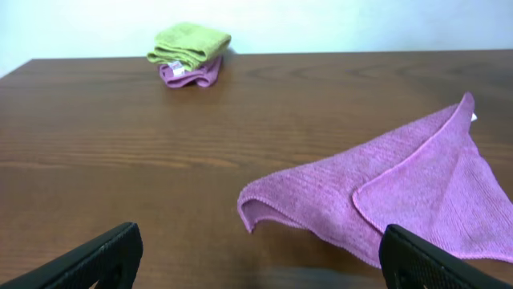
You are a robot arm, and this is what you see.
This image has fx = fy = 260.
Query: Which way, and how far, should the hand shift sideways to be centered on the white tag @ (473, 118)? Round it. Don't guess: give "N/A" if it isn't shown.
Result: 32 centimeters right, approximately.
